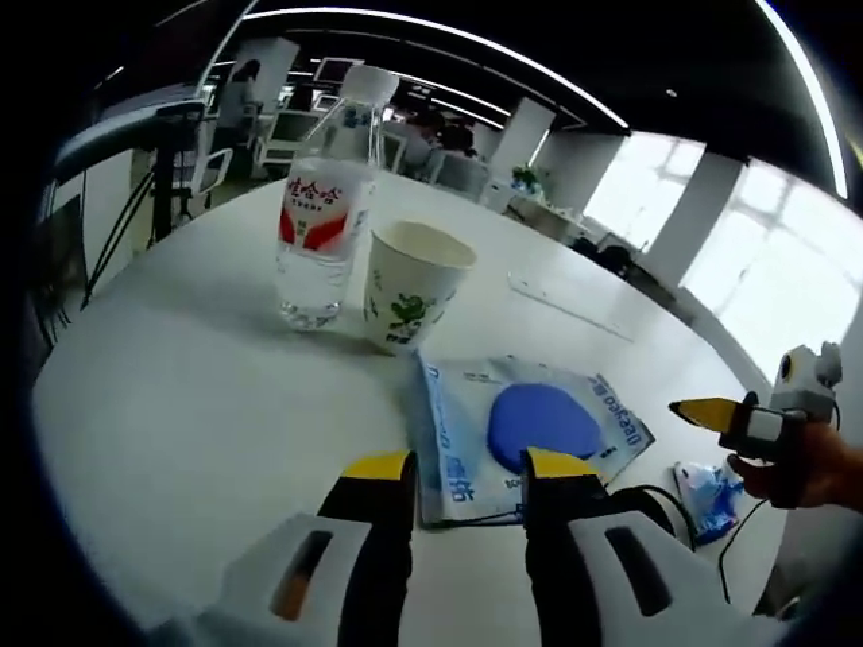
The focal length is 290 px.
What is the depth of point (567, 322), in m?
0.400
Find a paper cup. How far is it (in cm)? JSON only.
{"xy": [418, 263], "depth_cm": 15.6}
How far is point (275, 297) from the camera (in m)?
0.196
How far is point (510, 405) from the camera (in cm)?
19.6
